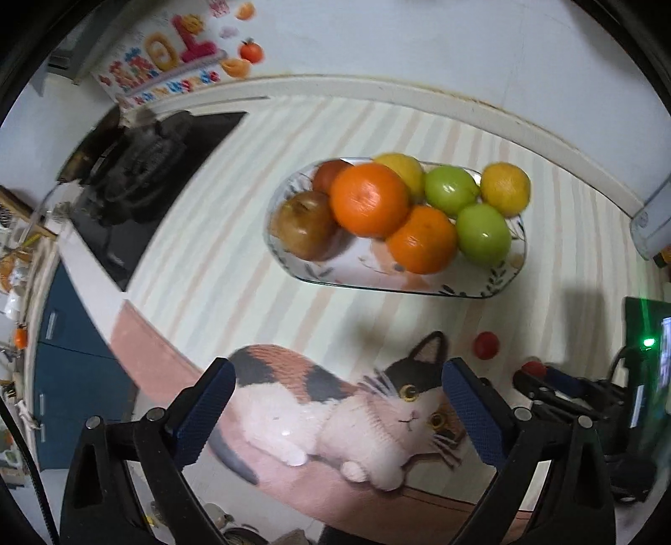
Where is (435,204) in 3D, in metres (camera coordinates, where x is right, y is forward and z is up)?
(0.097, 0.234, 0.080)

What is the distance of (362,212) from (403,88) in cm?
28.6

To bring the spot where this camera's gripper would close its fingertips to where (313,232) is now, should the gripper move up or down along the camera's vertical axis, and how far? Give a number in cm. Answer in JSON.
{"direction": "up", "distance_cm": 8.0}

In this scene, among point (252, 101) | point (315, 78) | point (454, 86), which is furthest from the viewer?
point (252, 101)

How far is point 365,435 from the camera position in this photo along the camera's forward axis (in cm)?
20.8

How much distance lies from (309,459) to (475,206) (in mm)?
286

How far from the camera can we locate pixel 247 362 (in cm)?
24.9

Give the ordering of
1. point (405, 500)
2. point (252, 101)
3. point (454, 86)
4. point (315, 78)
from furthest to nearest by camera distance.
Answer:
1. point (252, 101)
2. point (315, 78)
3. point (454, 86)
4. point (405, 500)

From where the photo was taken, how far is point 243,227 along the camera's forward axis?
305 mm

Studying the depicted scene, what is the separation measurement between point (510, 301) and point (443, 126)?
0.273m

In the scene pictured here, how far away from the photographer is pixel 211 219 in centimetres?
31.9

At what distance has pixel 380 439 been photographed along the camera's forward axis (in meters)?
0.205

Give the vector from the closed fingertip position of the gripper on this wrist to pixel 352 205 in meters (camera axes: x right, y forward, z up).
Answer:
(0.011, 0.058, 0.095)

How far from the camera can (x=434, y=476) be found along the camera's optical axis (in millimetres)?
182

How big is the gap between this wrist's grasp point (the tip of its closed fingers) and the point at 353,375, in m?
0.111

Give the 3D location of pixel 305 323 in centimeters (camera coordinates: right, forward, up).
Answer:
(-3.2, 25.3, -3.7)

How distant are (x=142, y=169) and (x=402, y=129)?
1.683 ft

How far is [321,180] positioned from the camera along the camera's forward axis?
239mm

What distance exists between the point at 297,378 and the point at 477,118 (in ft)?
1.410

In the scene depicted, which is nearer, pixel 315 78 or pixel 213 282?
pixel 213 282

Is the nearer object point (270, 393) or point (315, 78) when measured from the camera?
point (270, 393)

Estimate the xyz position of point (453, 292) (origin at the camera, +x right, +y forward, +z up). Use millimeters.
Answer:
(102, 212, -6)

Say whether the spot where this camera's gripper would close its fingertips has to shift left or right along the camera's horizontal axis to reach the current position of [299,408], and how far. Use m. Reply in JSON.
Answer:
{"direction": "left", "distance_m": 0.036}

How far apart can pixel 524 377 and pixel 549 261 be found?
0.482 ft

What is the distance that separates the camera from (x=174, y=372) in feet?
0.846

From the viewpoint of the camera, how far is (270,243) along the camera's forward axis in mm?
255

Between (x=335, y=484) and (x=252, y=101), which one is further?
(x=252, y=101)
